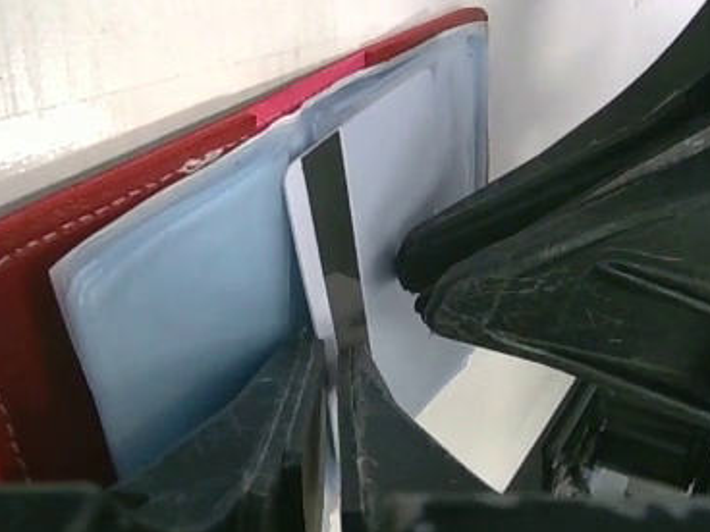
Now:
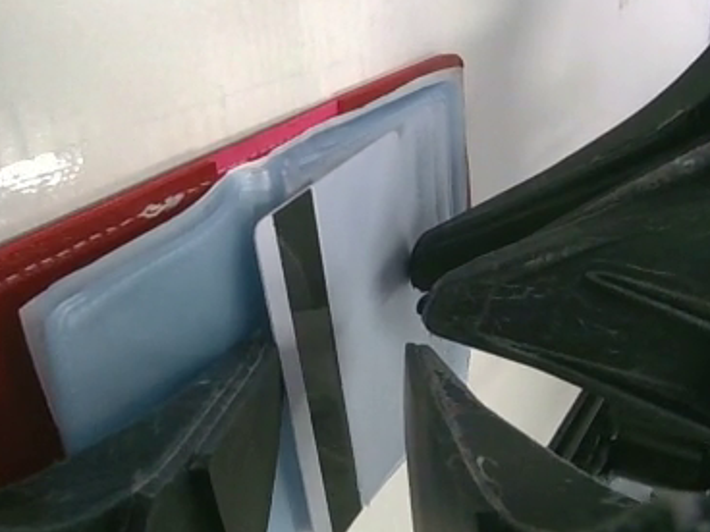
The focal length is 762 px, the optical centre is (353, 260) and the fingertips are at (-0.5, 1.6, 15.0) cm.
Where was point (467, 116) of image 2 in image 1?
[487, 82]
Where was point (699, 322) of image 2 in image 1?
[706, 308]
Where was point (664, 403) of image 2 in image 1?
[664, 390]
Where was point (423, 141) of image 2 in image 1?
[452, 95]
